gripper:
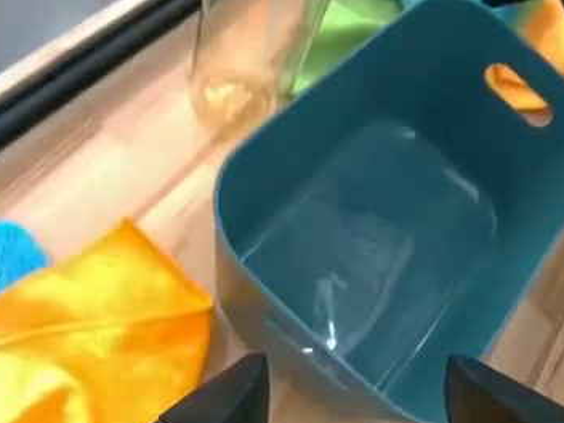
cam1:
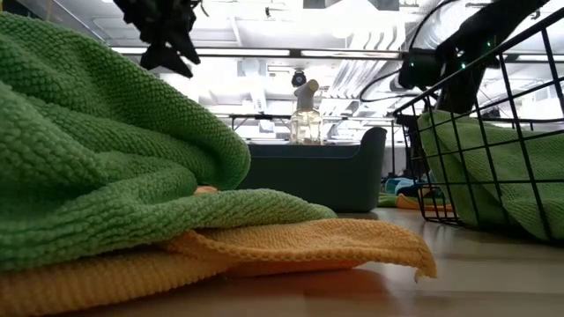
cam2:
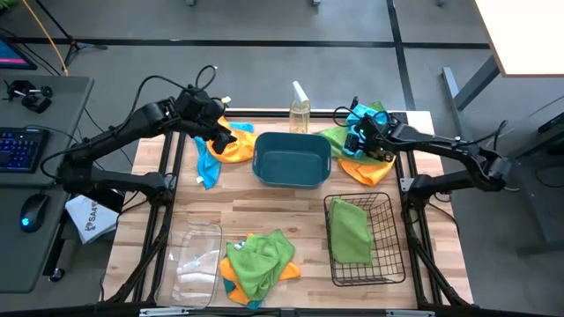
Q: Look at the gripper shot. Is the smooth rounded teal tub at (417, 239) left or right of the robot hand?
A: right
